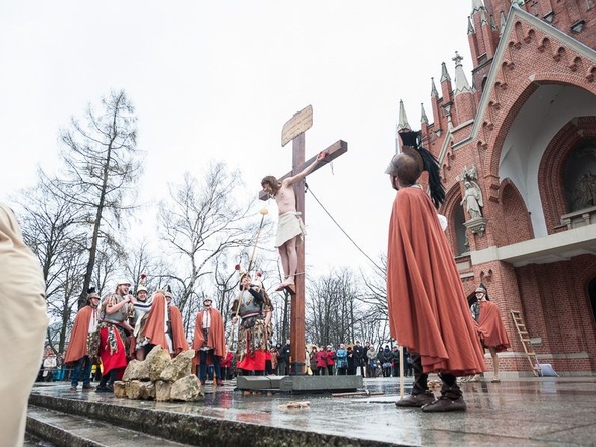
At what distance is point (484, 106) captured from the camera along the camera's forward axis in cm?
1712

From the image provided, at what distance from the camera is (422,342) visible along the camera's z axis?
3075mm

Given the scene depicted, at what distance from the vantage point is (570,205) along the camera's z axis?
55.4 feet

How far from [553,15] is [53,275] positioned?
2814 cm

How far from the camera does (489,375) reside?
15114 mm

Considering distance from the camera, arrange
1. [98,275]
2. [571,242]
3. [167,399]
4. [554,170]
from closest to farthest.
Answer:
[167,399], [571,242], [554,170], [98,275]

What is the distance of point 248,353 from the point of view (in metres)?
8.05

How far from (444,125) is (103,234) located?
1621 cm

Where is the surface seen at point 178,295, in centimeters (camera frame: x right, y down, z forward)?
(-1170, 708, 4087)

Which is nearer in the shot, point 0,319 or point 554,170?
point 0,319

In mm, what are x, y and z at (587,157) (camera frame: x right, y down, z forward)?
(11157, -2559, 16743)

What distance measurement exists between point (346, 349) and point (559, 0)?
1845cm

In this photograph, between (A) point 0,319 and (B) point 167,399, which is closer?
(A) point 0,319

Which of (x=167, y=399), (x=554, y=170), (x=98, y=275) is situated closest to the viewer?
(x=167, y=399)

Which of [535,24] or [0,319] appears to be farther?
[535,24]

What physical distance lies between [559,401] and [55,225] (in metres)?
24.9

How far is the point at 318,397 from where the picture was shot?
16.7ft

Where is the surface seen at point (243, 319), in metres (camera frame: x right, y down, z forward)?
(-1.05, 1.86, 8.11)

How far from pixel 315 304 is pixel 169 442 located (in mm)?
48492

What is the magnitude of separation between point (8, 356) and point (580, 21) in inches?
806

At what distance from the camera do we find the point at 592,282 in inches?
638

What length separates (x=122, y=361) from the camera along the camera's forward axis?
8211 millimetres

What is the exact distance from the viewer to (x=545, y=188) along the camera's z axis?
56.8 feet
